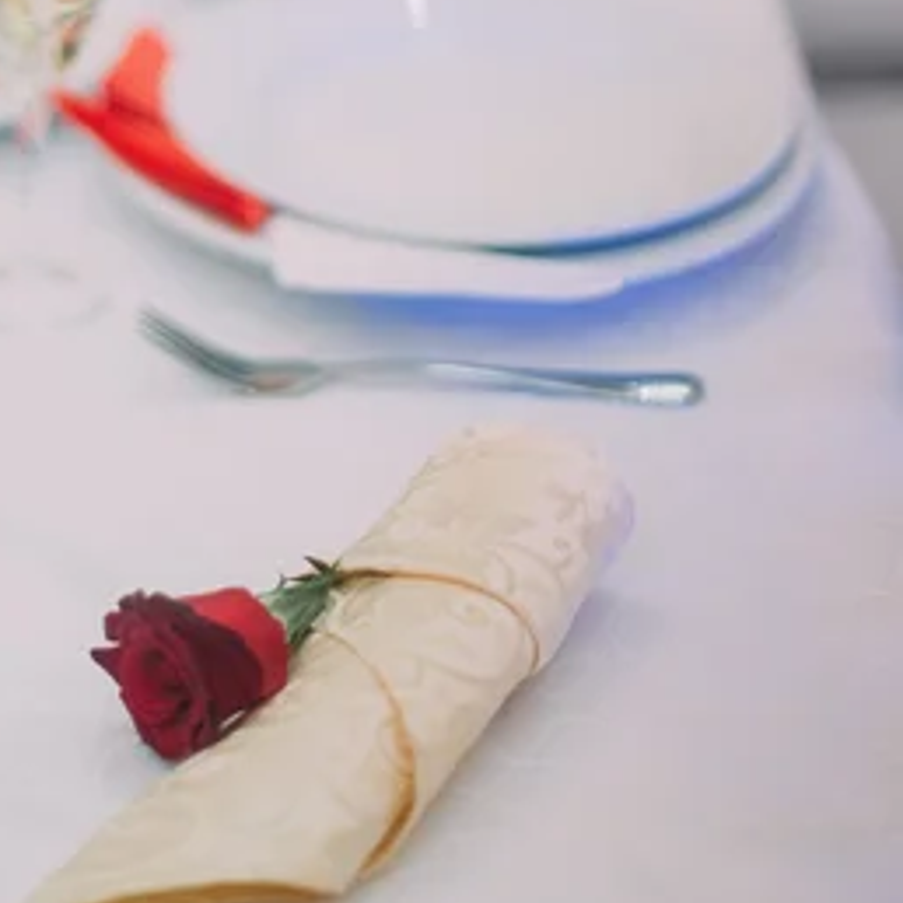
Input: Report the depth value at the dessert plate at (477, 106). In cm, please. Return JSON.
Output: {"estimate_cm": 159.7}
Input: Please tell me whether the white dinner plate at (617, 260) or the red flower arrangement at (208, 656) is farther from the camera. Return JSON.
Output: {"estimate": "white dinner plate"}
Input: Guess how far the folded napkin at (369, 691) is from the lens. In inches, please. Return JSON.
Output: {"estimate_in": 46.6}
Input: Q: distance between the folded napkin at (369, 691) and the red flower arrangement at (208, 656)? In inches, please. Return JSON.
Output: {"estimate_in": 1.9}
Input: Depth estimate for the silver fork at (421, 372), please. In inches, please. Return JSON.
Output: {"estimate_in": 55.1}
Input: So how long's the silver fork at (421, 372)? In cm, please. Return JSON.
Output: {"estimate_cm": 19.2}
